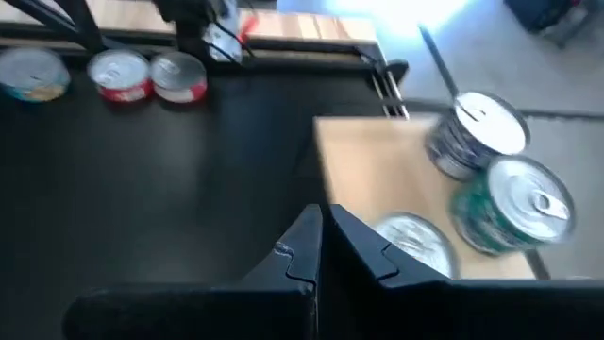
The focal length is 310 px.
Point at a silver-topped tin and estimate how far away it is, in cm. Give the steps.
Pixel: (413, 242)
Edge pixels: (387, 218), (453, 260)
Span in pixels = √((453 - 387)² + (260 - 218)²) = 78 px
Actual span ≈ 7.5 cm
Depth = focal length · actual span / span in pixels = 310 · 7.5 / 78 = 29.8 cm
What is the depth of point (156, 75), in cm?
49.6
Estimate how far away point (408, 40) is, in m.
2.169
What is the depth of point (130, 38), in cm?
55.5
